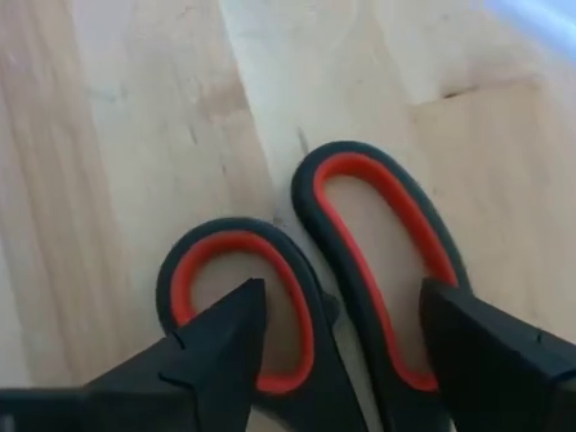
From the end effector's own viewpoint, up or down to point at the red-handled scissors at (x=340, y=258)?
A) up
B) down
A
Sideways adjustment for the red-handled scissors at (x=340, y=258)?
0.4 cm left
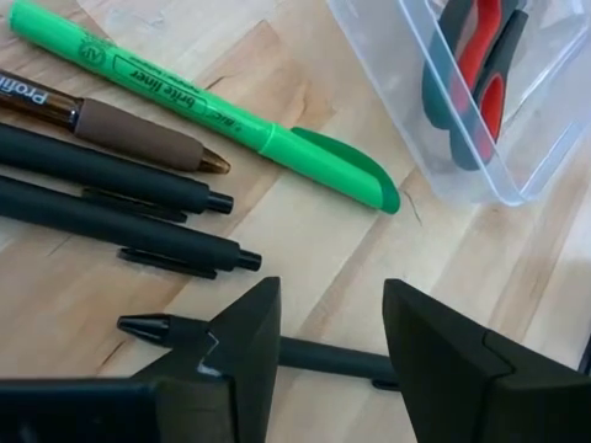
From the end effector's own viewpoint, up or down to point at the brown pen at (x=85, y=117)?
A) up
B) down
A
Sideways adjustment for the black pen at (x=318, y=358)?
0.2 cm left
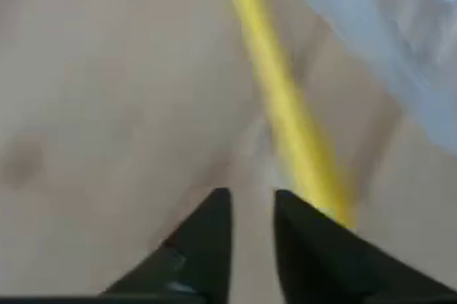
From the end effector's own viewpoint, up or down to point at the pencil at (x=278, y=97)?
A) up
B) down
A
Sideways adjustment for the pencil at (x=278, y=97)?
1.6 cm right
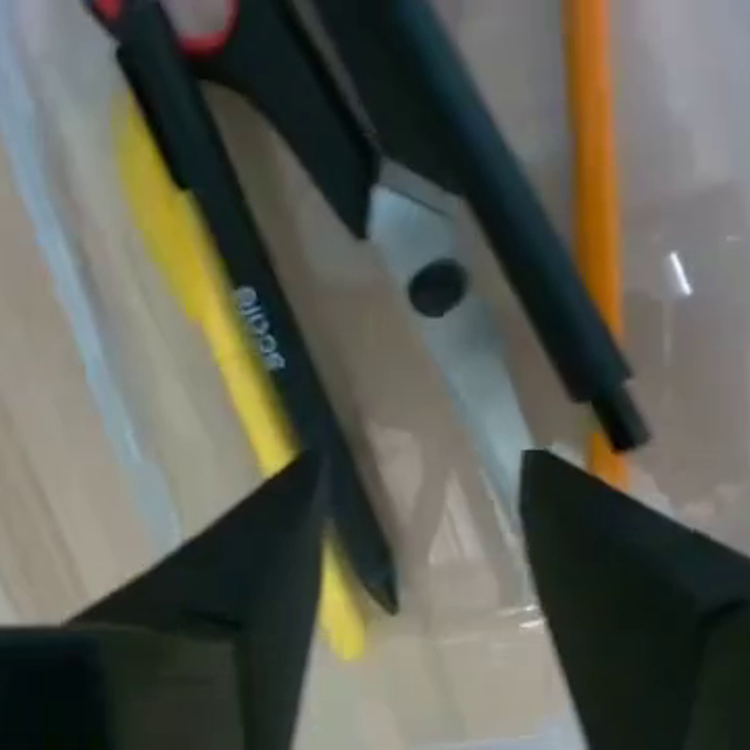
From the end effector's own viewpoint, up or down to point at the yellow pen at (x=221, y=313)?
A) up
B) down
A
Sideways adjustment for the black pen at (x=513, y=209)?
1.3 cm right
